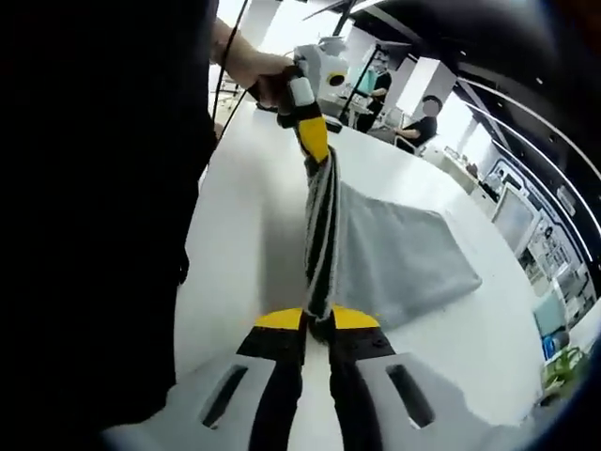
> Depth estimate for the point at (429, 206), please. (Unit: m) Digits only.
0.432
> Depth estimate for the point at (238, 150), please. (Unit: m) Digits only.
0.303
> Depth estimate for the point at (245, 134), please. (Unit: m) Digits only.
0.357
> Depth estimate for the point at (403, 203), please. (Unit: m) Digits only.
0.374
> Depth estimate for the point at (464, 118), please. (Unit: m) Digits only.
3.714
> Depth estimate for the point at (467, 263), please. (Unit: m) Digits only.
0.296
